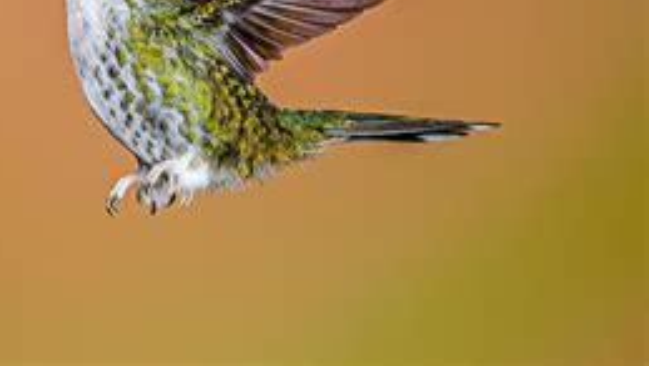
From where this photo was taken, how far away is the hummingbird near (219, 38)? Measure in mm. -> 369 millimeters
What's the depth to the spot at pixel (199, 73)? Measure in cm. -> 36.4 centimeters
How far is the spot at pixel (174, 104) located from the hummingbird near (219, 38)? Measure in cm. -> 1.4 centimeters
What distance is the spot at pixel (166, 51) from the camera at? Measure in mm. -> 363 millimeters
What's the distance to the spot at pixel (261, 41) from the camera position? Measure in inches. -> 14.5 inches
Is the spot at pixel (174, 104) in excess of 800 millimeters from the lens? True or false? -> false
